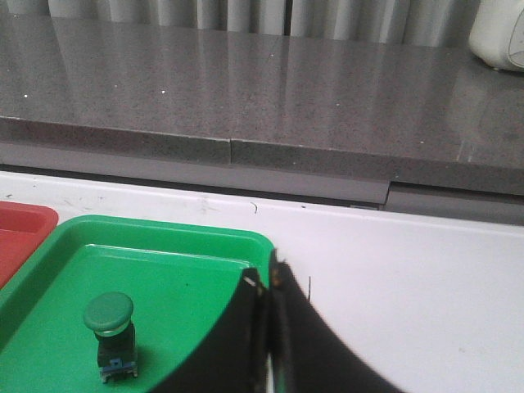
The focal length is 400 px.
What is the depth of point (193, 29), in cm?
104.1
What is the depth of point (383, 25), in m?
1.01
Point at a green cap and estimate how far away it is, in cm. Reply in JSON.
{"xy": [108, 313], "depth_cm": 32.0}
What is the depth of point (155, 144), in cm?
56.6
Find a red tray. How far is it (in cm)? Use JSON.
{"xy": [26, 224], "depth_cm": 50.9}
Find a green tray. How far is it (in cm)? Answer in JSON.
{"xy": [178, 270], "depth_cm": 46.6}
